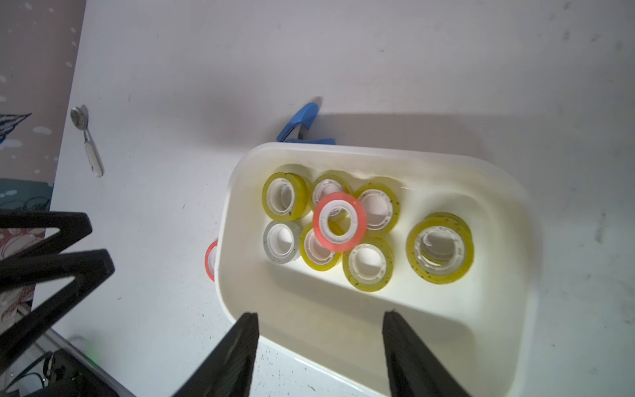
Input: Is the blue clip to the gripper's left or to its right?
Output: left
Input: gripper has to go right for the tape roll at [440, 244]? Yes or no?
Output: yes
Input: how much up/down does the arm need to go, in the tool frame, to face the blue clip straight on
Answer in inches.
Output: 1.8 inches up
Input: How far must I push the gripper forward so the fingertips line up with the tape roll at [440, 244]? Answer in inches.
Output: approximately 3.6 inches
Input: Would the hand remain short of the blue clip following a 20 inches forward move along its axis? Yes or no?
Output: no
